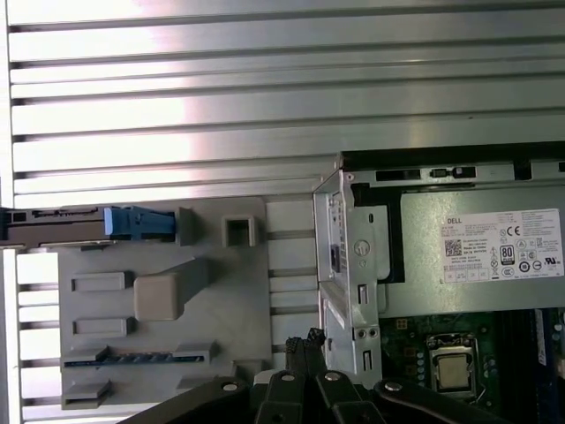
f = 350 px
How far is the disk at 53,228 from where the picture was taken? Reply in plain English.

Close to 21.5 centimetres.

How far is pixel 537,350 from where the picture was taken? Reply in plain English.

Close to 33.8 centimetres.

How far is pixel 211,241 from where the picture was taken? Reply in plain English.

Close to 36.4 centimetres.

